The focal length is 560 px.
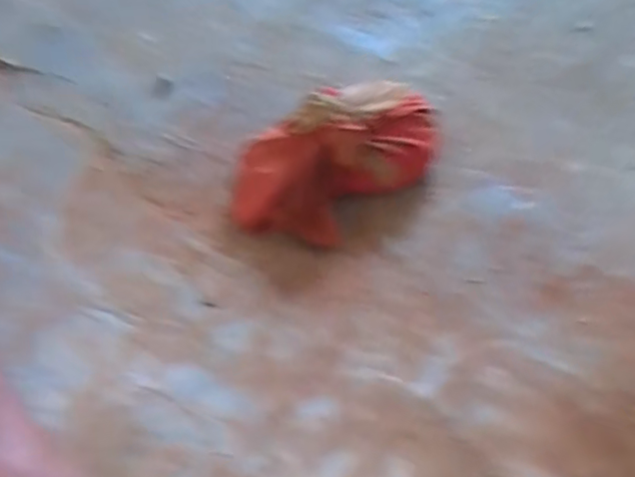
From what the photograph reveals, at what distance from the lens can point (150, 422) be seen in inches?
18.64

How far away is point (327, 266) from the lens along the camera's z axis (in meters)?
0.576

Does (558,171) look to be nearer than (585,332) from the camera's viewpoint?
No

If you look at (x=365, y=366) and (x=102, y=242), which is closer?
(x=365, y=366)

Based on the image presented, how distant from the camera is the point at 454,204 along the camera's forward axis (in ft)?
2.041

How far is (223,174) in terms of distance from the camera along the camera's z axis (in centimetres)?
66.4

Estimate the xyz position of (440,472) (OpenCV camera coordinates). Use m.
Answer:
(0.098, 0.187, 0.451)

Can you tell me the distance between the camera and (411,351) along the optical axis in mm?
521

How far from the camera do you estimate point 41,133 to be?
73.3cm

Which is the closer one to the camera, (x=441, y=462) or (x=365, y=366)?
(x=441, y=462)

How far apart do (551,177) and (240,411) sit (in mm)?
446

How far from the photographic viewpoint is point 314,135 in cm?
59.5

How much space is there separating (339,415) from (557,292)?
0.820 feet

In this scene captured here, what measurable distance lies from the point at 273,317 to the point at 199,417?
11.5 centimetres

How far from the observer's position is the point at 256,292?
0.558 m

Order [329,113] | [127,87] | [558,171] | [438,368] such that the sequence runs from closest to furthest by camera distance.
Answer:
1. [438,368]
2. [329,113]
3. [558,171]
4. [127,87]

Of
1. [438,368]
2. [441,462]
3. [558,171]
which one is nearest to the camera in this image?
[441,462]

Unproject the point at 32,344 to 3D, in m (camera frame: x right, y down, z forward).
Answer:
(-0.261, 0.097, 0.518)

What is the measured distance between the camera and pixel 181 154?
689 millimetres

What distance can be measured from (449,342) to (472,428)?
0.263 ft

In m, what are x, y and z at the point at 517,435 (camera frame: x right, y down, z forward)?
(0.166, 0.164, 0.470)

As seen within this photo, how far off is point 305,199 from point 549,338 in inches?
10.64

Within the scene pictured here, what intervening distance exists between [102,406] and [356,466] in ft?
0.718
